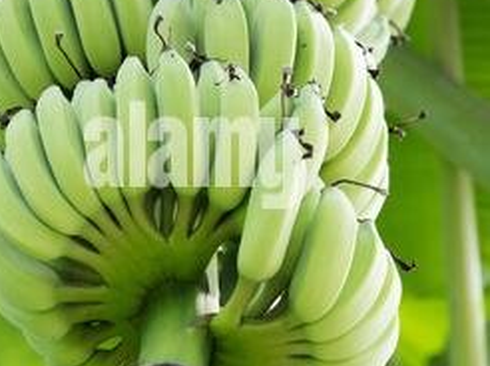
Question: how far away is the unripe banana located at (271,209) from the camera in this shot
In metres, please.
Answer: 1.78 m

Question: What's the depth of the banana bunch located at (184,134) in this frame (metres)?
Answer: 1.82 m

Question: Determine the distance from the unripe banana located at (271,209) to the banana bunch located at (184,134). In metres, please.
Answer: 0.09 m

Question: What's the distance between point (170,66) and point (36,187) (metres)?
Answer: 0.14 m

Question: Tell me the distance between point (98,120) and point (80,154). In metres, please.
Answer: 0.03 m

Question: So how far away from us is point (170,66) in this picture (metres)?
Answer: 1.84 m

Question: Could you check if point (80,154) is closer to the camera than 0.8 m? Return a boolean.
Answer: false

